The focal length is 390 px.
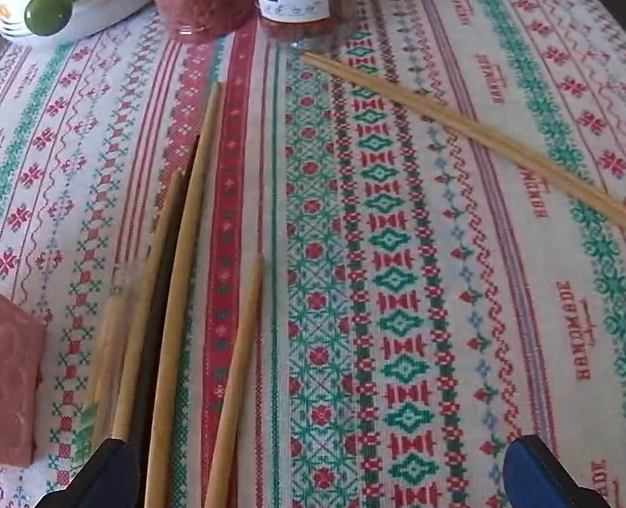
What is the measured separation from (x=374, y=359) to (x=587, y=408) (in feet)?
0.27

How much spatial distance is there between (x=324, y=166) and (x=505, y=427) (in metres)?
0.14

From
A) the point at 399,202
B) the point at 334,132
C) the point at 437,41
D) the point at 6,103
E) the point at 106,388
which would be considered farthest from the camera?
the point at 6,103

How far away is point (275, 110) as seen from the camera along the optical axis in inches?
9.09

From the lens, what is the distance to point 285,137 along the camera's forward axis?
221mm

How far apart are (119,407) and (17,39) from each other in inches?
12.00

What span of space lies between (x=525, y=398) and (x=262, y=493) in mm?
99

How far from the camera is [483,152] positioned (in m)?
0.20

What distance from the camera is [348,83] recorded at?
236 millimetres

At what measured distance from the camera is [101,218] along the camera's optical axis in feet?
0.69

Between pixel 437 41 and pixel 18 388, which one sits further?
pixel 437 41

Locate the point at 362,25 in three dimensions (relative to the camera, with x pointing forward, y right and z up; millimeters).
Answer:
(261, 29, 142)

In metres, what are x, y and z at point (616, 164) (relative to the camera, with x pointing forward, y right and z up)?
(0.191, 0.149, 0.048)

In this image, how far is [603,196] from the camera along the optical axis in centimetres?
18.1

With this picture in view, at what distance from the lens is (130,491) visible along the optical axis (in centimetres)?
9.7

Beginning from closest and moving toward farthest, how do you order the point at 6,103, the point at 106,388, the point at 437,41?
the point at 106,388 → the point at 437,41 → the point at 6,103

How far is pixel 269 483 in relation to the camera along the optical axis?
145mm

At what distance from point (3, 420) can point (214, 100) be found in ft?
0.61

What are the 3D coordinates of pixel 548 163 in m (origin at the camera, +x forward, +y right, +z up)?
(0.193, 0.108, 0.044)

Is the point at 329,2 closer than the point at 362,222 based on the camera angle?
No

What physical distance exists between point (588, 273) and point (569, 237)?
0.70 inches

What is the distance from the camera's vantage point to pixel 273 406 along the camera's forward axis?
159 mm

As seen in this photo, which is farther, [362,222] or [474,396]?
[362,222]
